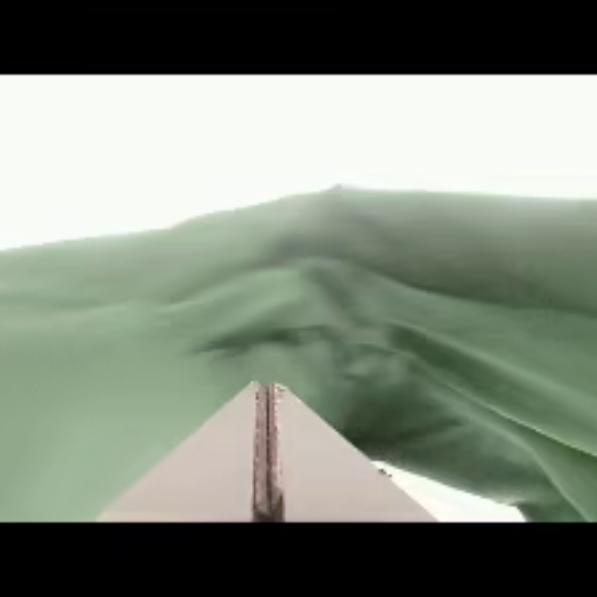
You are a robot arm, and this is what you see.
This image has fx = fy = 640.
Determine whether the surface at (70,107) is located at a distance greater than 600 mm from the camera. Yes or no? No
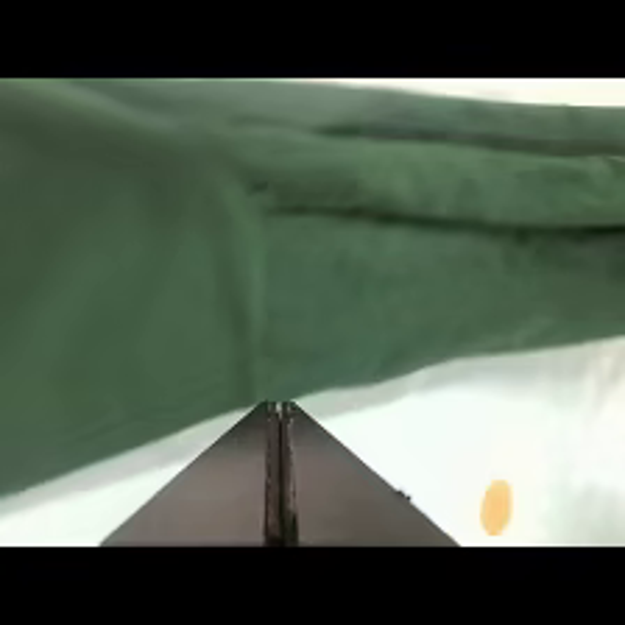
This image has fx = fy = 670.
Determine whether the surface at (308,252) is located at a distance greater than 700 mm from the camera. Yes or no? No
